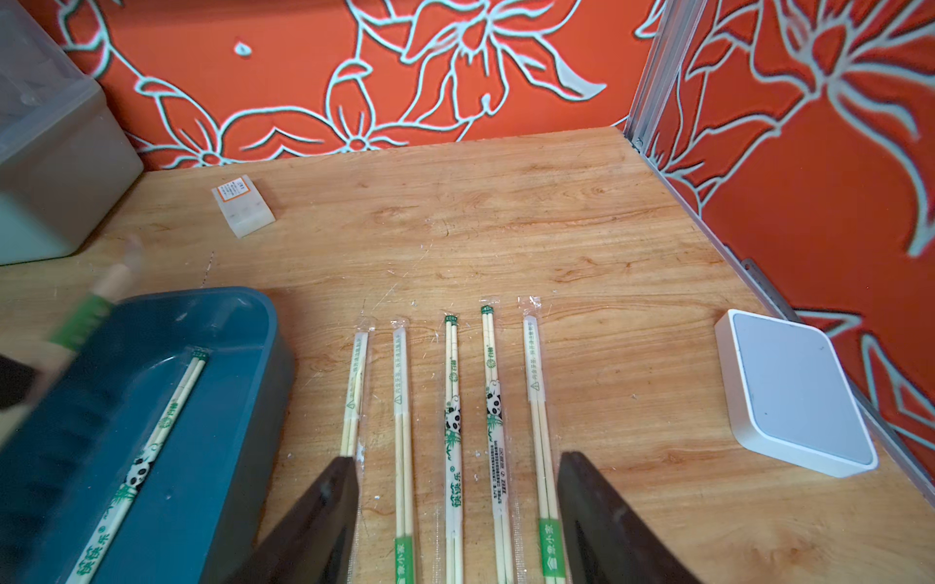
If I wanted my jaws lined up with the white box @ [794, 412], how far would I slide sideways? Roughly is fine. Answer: 23cm to the right
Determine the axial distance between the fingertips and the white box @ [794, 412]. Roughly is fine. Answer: 11cm
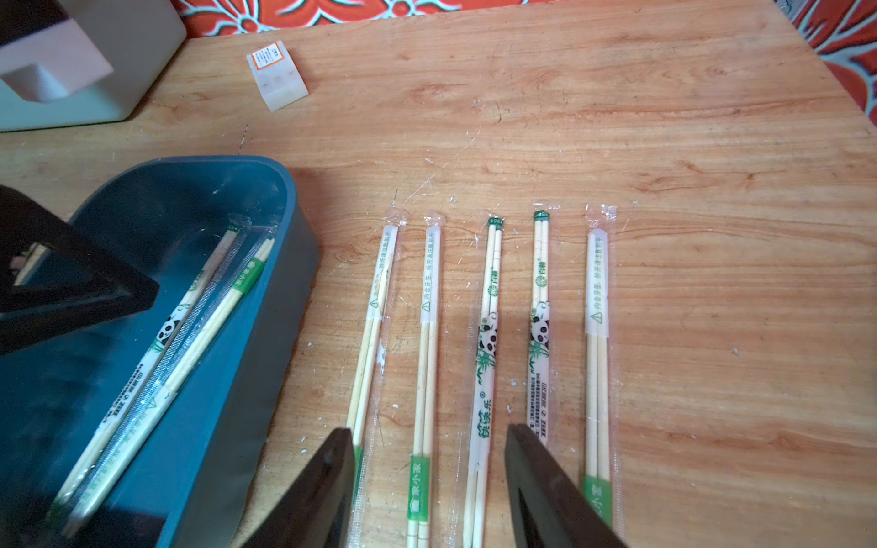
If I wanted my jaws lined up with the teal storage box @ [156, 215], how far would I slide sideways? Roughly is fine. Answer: 22cm to the left
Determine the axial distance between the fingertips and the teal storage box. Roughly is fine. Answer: 17cm
